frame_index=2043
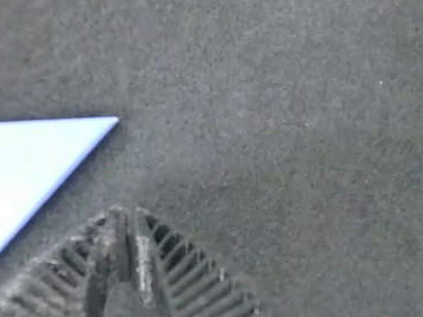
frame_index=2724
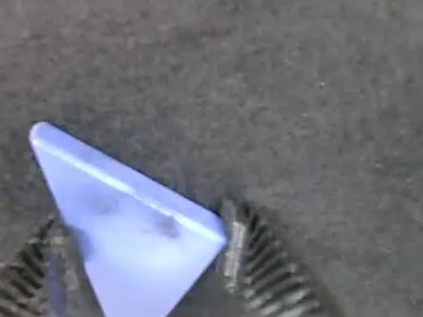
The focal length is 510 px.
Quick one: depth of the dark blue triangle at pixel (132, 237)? Approximately 126 mm.
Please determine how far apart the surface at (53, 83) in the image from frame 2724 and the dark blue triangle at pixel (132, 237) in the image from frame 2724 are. About 42 mm, straight-line.
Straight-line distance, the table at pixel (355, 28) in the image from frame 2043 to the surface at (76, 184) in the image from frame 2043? They're about 91 mm apart.
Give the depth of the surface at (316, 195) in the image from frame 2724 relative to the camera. 126 mm or so.
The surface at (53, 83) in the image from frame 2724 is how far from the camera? 115 mm.
